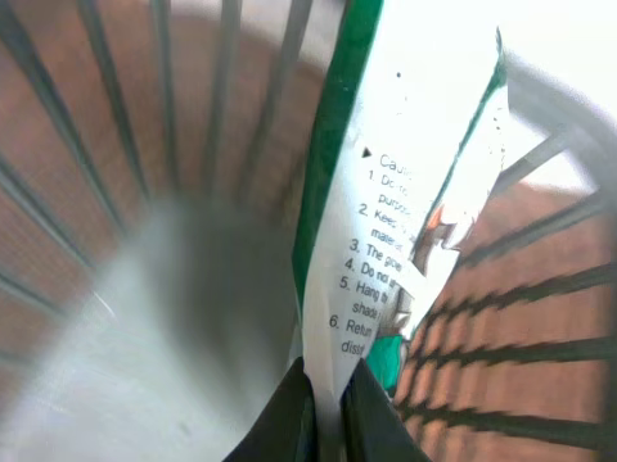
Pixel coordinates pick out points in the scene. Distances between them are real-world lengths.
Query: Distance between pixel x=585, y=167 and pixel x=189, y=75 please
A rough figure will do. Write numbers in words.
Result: Twenty-two centimetres
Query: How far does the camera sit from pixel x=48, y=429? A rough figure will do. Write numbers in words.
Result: Thirty centimetres
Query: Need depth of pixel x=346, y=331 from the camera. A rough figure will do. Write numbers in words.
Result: Eight centimetres
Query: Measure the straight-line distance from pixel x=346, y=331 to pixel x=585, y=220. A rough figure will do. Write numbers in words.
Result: Nineteen centimetres
